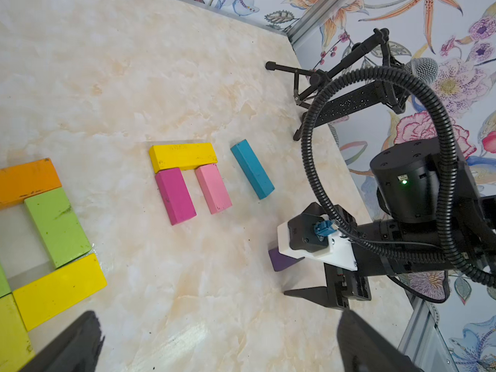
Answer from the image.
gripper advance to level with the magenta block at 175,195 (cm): 19
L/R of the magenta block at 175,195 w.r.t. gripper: left
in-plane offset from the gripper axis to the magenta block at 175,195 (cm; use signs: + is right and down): -5, 6
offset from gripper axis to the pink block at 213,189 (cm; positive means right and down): -1, 7
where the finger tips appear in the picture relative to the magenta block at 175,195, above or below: below
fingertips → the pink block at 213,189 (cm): 24
